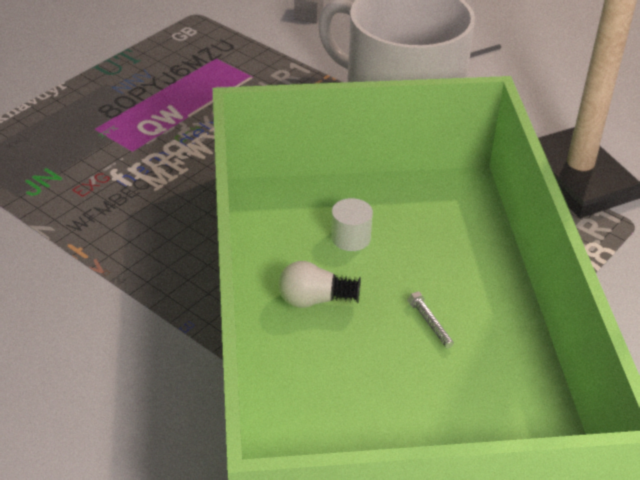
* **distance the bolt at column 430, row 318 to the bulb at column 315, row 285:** 7 cm
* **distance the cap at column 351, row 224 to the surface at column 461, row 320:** 9 cm
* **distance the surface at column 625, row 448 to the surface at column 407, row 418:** 13 cm
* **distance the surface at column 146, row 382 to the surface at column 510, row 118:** 29 cm
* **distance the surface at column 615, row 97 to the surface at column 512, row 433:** 35 cm
